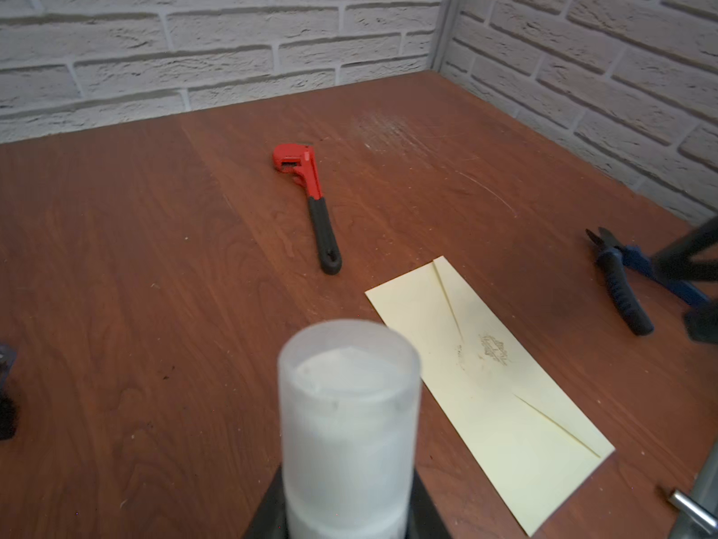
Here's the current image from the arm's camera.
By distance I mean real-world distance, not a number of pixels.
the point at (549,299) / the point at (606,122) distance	419mm
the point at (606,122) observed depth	577mm
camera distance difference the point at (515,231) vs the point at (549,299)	69mm
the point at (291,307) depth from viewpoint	299mm
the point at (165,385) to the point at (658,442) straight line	429mm
